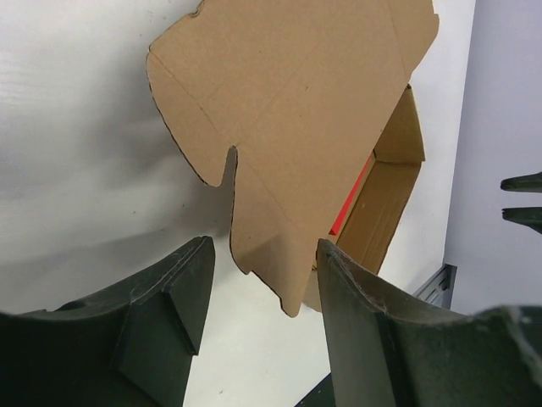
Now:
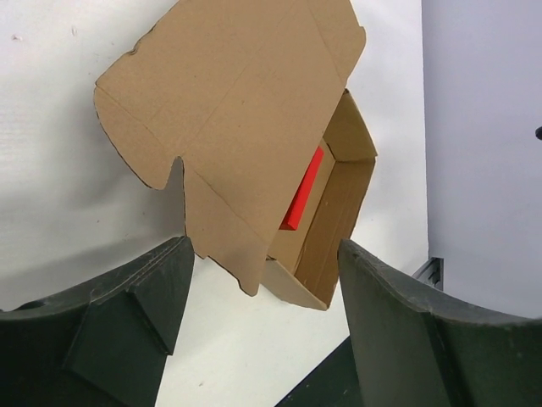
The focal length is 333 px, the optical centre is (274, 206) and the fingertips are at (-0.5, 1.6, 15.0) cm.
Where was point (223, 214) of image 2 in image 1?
[273, 217]
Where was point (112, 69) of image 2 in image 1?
[169, 33]
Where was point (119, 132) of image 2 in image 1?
[173, 111]
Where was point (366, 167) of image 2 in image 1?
[409, 171]
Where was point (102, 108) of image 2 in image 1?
[155, 79]
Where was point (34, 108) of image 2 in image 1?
[74, 72]
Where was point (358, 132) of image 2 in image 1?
[410, 133]
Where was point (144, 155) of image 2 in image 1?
[198, 142]
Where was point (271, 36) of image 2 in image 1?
[344, 14]
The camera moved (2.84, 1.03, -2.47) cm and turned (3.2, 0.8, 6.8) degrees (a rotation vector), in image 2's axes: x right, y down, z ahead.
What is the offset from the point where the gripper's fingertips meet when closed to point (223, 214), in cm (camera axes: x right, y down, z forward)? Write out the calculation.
Same point in image 1: (273, 217)
Lens distortion: small
Corrected for the turn = (273, 217) rotated by (-3.2, -0.8, -6.8) degrees = (271, 236)
Shift in x = 271 - 223 = 48 px
Pixels from centre = 271 - 274 = -3 px
Depth = (focal length * move right - pixels from centre * move ahead) / shift = (333 * 2.84 - (-3) * (-2.47)) / 48 = (945.72 - 7.41) / 48 = 938.31 / 48 = 19.5 cm
Right of the camera = (x - centre x) * depth / focal length = (223 - 274) * 19.5 / 333 = -3.0 cm
Down from the camera = (y - centre y) * depth / focal length = (214 - 206) * 19.5 / 333 = 0.5 cm
Offset = (right, down, depth) - fingertips = (-3.0, 0.5, 19.5) - (-0.5, 1.6, 15.0) = (-2.5, -1.1, 4.5) cm
Between the fingers? no
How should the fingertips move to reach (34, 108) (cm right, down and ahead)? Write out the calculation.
Same point in image 1: (74, 72)
Lens distortion: small, but the point shifts too little to triangulate reliably
Depth ~ 16.5 cm
Right of the camera ~ -12.1 cm
Down from the camera ~ -4.9 cm
Offset = (right, down, depth) - fingertips = (-12.1, -4.9, 16.5) - (-0.5, 1.6, 15.0) = (-11.6, -6.5, 1.5) cm
Between the fingers? no
